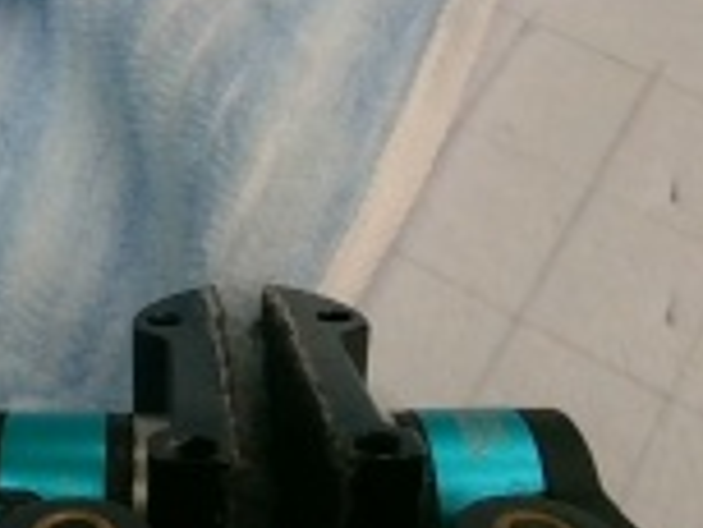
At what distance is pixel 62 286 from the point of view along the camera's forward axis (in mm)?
109

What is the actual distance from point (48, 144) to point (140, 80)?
14 mm

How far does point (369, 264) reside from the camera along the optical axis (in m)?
0.12

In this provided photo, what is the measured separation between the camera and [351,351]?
94 millimetres

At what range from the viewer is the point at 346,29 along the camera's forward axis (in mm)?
136

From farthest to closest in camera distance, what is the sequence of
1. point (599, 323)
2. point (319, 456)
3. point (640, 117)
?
point (640, 117), point (599, 323), point (319, 456)

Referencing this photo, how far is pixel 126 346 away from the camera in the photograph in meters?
0.10

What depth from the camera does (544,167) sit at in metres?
0.14

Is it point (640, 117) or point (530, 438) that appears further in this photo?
point (640, 117)

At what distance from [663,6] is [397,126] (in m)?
0.06

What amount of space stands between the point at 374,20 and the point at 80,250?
0.171 ft

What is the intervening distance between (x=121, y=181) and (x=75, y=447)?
5.0cm

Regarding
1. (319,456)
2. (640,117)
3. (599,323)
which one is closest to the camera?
(319,456)

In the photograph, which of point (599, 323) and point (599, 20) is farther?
point (599, 20)

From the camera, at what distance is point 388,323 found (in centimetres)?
12.3

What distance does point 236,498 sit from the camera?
0.08m

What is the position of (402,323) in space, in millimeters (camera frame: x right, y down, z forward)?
(6, 7, 125)

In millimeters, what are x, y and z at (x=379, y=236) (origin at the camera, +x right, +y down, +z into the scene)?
(3, -3, 123)

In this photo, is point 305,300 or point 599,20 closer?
point 305,300

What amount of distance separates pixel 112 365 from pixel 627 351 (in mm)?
64

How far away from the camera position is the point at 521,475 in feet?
0.27

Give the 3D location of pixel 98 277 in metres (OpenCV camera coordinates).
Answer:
(-0.029, 0.001, 0.111)

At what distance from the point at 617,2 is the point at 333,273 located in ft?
0.26
